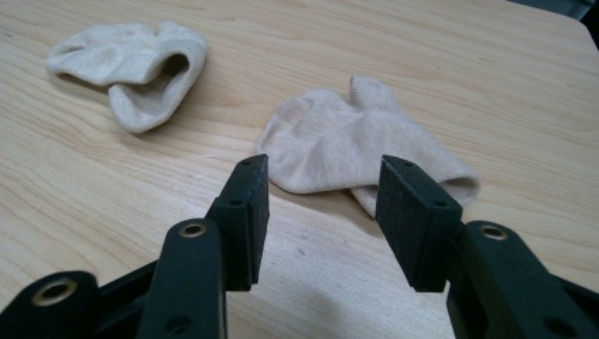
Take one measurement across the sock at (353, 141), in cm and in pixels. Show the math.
True size ≈ 12.0 cm
Edges: (271, 117), (477, 177)
Size in the image = √((477 − 271)² + (177 − 117)²) = 215 px
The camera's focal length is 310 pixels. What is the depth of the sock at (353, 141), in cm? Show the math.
Distance from the camera = focal length × true size ÷ size in the image = 310 × 12.0 ÷ 215 = 17.3 cm
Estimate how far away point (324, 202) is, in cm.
16.1
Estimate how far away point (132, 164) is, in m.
0.163
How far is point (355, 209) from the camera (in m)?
0.161
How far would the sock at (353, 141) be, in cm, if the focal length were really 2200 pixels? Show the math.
Distance from the camera = focal length × true size ÷ size in the image = 2200 × 12.0 ÷ 215 = 122.8 cm
